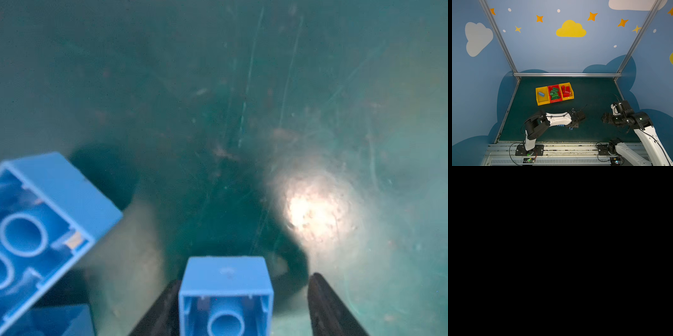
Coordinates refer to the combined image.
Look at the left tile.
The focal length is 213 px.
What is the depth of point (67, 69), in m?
0.078
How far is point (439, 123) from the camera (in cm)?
9.2
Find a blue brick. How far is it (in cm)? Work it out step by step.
Location: (225, 279)
Endpoints: (178, 296), (273, 296)
Size in pixels = 273 - 178 = 95 px
Actual size ~ 3.2 cm
Depth = focal length * actual size / size in pixels = 213 * 3.2 / 95 = 7.2 cm
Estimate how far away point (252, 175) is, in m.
0.091
